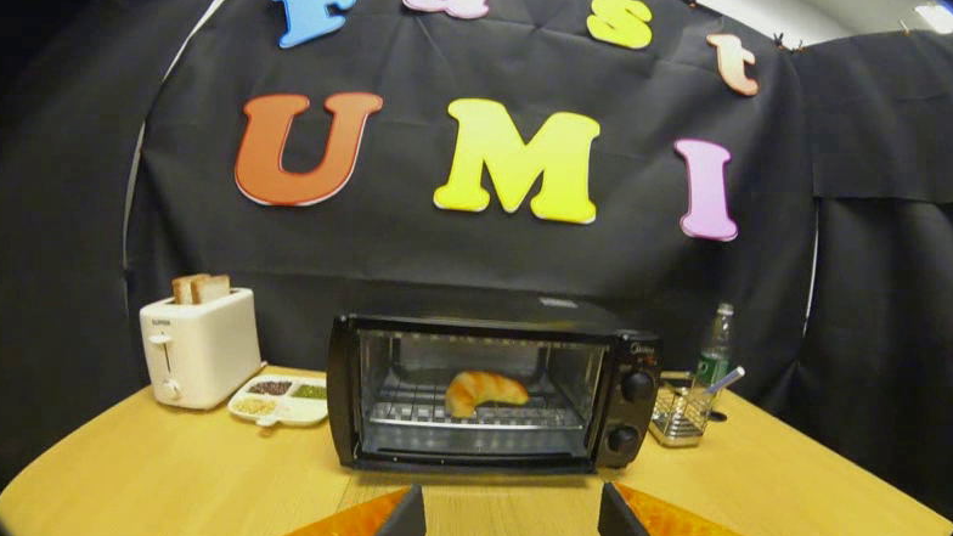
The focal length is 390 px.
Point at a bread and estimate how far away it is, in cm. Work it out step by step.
Location: (485, 390)
Opposite edges: (445, 399), (520, 382)
Size in the image = √((520 − 445)² + (399 − 382)²) = 77 px
True size ≈ 8.5 cm
Distance from the camera = focal length × true size ÷ size in the image = 390 × 8.5 ÷ 77 = 43.1 cm
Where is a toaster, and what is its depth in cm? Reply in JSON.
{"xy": [197, 347], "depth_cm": 35.8}
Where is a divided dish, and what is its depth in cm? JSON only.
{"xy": [281, 401], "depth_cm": 43.9}
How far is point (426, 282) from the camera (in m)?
0.695
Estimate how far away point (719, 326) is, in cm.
60.5
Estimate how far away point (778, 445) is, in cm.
47.8
